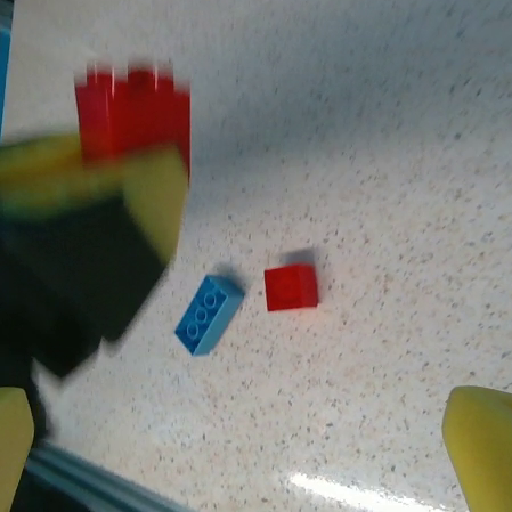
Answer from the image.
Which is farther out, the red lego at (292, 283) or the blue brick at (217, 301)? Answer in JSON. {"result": "blue brick"}
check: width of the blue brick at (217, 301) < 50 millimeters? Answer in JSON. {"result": true}
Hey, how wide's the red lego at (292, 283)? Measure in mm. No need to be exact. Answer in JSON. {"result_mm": 36}
